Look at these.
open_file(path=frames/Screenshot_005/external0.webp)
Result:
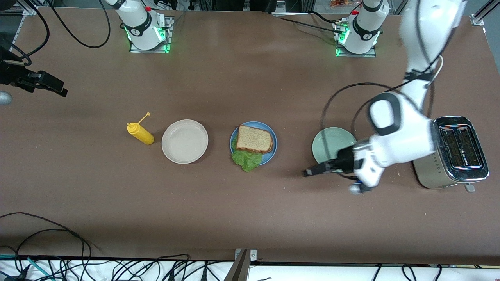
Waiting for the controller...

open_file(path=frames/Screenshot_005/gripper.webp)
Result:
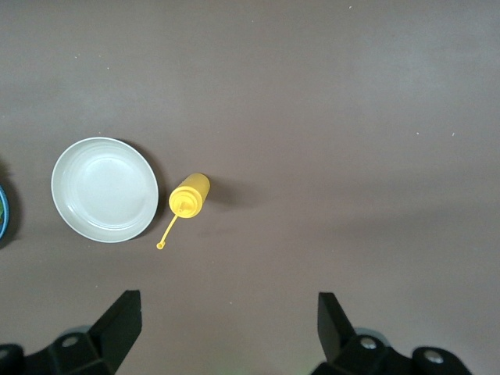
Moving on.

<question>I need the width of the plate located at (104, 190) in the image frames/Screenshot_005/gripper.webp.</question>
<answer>20.0 centimeters</answer>
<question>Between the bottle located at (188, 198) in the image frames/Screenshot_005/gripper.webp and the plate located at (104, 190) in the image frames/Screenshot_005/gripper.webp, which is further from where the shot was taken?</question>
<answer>The plate</answer>
